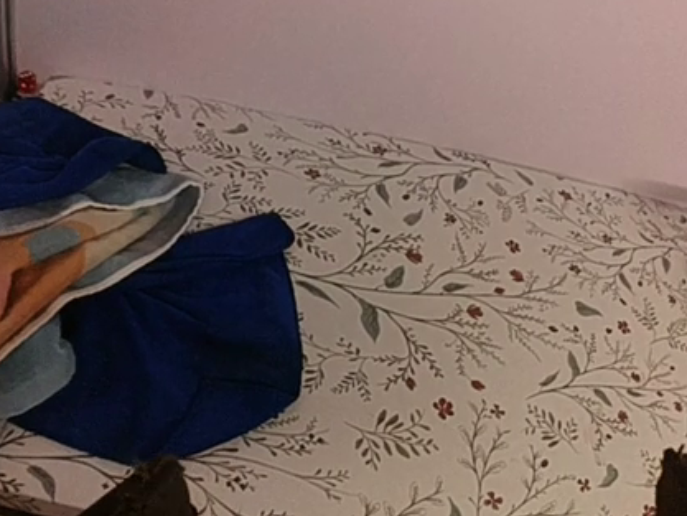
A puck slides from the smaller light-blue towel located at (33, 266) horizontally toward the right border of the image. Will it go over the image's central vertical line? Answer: yes
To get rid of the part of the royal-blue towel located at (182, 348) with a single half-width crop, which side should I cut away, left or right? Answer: left
